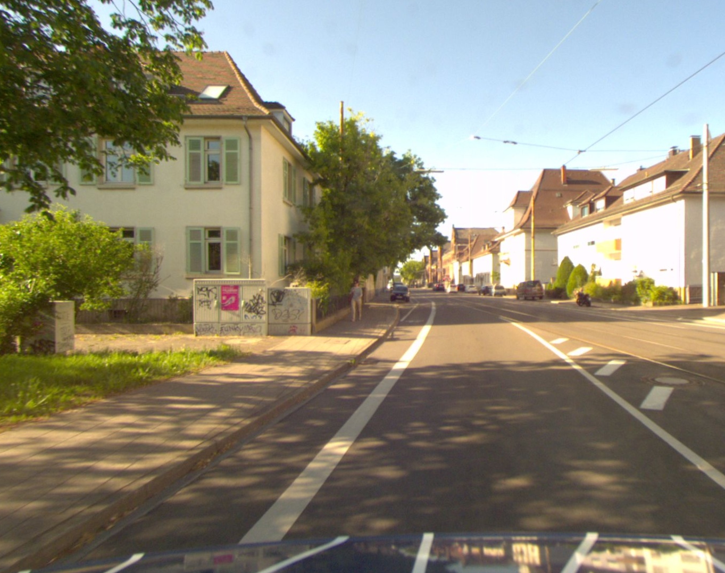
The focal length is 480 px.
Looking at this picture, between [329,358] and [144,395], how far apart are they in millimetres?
4210

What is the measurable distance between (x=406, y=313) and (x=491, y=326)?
35.3 feet

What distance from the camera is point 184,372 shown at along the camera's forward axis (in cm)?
888

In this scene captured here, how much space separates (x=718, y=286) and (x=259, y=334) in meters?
25.1

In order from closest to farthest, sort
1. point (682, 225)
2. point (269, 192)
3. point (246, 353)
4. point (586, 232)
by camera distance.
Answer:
point (246, 353) → point (269, 192) → point (682, 225) → point (586, 232)

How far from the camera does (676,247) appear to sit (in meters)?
28.7

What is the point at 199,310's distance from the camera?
1421 centimetres

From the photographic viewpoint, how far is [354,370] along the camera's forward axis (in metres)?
9.93

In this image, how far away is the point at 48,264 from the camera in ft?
33.2

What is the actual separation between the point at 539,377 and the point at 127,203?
16895 millimetres

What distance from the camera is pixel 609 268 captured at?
39502mm

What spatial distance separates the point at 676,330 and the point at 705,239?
19.3 metres

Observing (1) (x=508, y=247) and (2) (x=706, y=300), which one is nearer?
(2) (x=706, y=300)

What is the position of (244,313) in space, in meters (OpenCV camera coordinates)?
(-3.15, 0.76, 14.05)

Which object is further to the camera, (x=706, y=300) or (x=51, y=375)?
(x=706, y=300)

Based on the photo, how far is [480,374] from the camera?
8182 mm

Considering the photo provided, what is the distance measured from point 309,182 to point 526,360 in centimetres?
1912

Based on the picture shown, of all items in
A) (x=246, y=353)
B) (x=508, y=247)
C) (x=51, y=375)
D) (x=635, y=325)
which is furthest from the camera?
(x=508, y=247)

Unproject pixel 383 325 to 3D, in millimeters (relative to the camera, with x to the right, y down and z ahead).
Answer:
(938, 1531, 18837)

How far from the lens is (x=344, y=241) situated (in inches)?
923

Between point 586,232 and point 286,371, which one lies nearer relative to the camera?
point 286,371

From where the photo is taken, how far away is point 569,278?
41.9 metres

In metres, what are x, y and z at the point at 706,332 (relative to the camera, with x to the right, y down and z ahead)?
(9.93, 1.34, 12.69)
